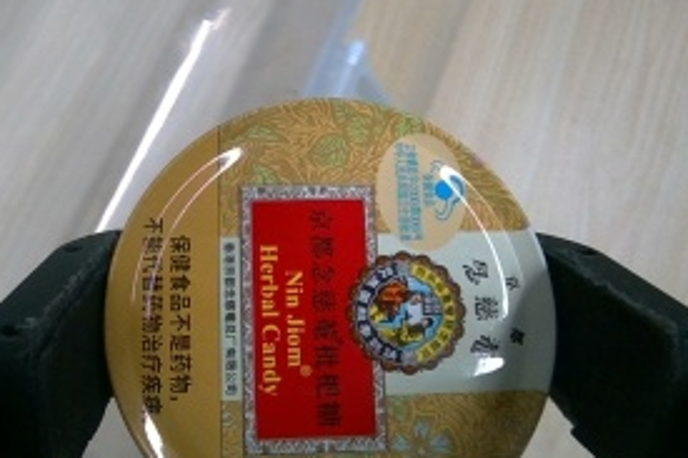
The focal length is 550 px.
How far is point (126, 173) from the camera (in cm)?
24.6
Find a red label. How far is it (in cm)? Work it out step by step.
Pixel: (313, 376)
Edge pixels: (306, 201), (315, 437)
Apparent size = √((315 − 306)² + (437 − 201)²) = 236 px
Real size ≈ 3.4 cm
Distance = focal length × real size ÷ apparent size = 550 × 3.4 ÷ 236 = 7.9 cm
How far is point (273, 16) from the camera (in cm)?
26.6
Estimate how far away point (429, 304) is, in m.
0.080
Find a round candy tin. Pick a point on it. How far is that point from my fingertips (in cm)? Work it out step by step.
Where the fingertips would meet: at (319, 266), depth ≈ 11.4 cm
Round candy tin: at (328, 296), depth ≈ 7.9 cm
Ahead = object depth − fingertip depth = 7.9 − 11.4 = -3.5 cm
Right of the fingertips ≈ -0.1 cm
Down from the fingertips ≈ 0.2 cm
Total distance = √(ahead² + right² + down²) = √((-3.5)² + (-0.1)² + 0.2²) = 3.5 cm
